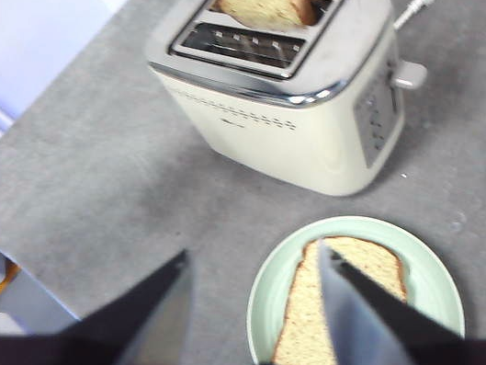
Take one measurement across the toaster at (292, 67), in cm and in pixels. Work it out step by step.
Physical size ≈ 29.1 cm
Edges: (169, 12), (404, 117)
Size in pixels = sqrt((404 - 169)^2 + (117 - 12)^2) = 257 px
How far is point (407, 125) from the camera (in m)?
0.507
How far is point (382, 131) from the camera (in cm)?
43.0
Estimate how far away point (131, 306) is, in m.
0.090
